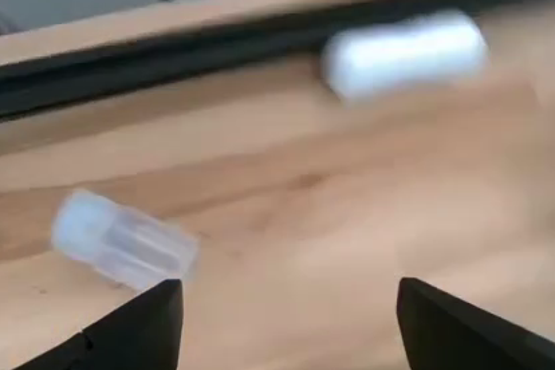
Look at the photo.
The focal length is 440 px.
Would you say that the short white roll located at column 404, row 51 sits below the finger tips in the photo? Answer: no
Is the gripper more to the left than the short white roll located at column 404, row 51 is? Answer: yes
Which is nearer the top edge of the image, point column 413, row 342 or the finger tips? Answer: the finger tips
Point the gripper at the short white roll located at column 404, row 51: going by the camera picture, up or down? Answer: up
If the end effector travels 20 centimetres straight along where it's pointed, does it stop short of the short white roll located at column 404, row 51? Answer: no
